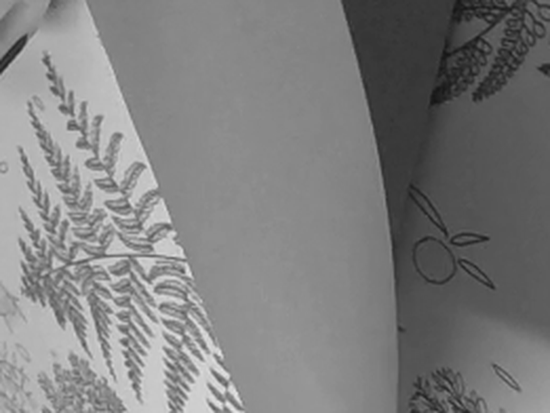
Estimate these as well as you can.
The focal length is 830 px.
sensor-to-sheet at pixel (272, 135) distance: 12.4 centimeters.
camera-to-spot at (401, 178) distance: 12.1 centimeters.
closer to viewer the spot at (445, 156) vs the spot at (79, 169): The spot at (445, 156).
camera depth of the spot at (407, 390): 14.2 centimeters.
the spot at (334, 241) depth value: 12.0 centimeters.
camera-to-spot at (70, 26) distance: 19.7 centimeters.
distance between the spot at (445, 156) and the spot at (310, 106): 2.2 centimeters.
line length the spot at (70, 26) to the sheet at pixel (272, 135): 9.1 centimeters.
